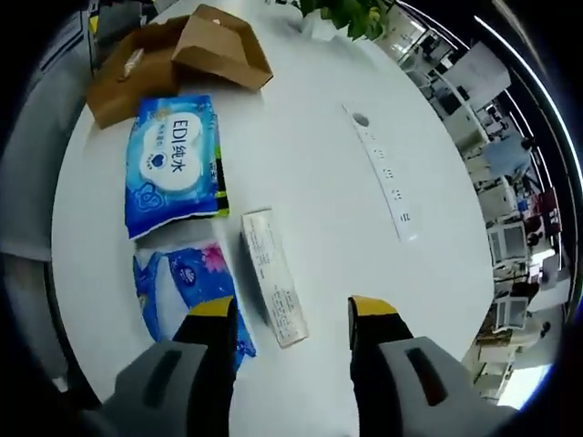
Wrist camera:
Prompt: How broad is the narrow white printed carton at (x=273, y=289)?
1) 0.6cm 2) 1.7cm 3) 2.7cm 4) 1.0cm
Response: 3

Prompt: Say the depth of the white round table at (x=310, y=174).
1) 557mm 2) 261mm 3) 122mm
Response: 2

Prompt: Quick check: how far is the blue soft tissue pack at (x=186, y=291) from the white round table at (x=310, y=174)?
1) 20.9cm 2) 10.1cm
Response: 1

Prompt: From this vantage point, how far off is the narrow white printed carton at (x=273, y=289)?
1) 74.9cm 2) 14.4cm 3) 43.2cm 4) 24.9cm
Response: 2

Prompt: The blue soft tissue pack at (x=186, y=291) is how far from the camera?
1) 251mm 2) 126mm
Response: 2

